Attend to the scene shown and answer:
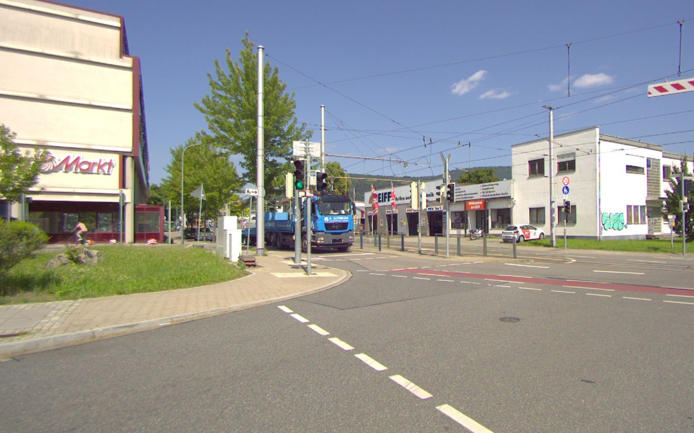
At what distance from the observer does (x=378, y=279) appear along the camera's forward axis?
10.0m

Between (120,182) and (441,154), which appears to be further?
(120,182)

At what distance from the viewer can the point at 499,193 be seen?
38.5m

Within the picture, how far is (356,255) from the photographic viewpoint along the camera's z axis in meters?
18.0

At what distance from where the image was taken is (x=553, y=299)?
769 centimetres

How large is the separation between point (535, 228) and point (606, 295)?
2682 cm

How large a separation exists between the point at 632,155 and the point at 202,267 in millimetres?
37392

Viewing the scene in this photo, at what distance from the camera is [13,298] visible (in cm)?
664

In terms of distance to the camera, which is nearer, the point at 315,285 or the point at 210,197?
the point at 315,285

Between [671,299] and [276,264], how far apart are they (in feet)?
33.8

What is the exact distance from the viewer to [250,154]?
2168 cm

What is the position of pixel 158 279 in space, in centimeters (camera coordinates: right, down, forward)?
(-412, 132, 869)

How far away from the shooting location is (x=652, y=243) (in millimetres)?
23546

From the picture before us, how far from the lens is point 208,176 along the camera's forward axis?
1347 inches

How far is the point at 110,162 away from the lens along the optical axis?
3349cm

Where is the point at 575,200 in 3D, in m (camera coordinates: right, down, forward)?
(18.93, -1.30, 31.92)

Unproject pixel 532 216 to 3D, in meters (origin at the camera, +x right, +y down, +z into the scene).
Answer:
(17.30, -0.01, 35.98)

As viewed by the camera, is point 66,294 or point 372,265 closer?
point 66,294

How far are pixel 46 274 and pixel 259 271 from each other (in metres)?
4.47

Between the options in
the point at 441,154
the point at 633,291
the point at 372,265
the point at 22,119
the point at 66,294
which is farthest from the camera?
the point at 22,119

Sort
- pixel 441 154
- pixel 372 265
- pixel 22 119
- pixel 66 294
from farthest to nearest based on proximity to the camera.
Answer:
pixel 22 119 → pixel 441 154 → pixel 372 265 → pixel 66 294

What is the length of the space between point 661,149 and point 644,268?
3486 cm

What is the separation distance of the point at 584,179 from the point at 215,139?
28.2 m
